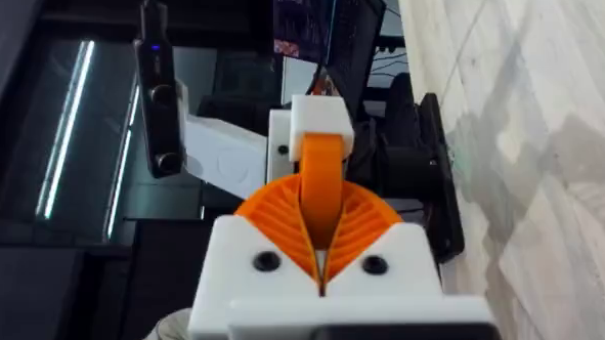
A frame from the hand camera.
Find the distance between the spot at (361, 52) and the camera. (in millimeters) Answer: 976 mm, roughly.
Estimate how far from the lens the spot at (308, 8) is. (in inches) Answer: About 42.7 in from the camera.
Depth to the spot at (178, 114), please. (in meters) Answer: Around 0.322 m.
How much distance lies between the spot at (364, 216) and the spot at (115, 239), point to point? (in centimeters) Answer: They're about 318.9 cm apart.
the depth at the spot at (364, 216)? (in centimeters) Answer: 13.9 cm.
